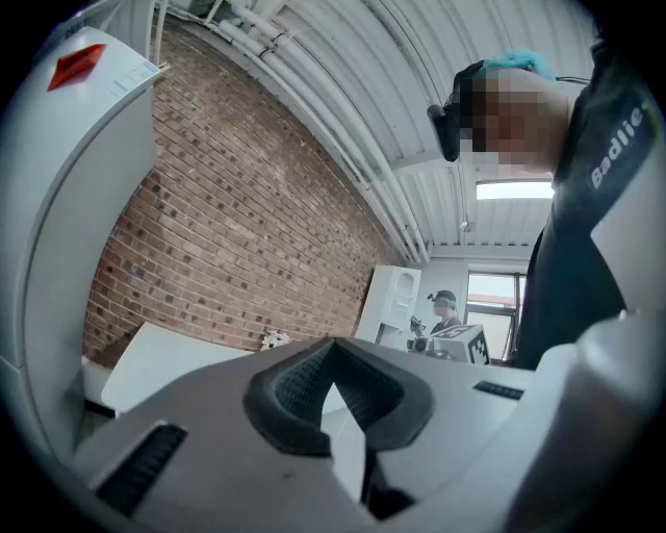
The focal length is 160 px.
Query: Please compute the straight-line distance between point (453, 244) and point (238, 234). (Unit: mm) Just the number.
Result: 3320
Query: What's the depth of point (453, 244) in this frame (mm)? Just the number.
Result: 2562
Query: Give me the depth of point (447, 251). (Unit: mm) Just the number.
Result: 2590
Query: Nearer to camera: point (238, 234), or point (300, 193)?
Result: point (238, 234)
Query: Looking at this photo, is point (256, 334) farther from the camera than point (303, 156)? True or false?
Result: false
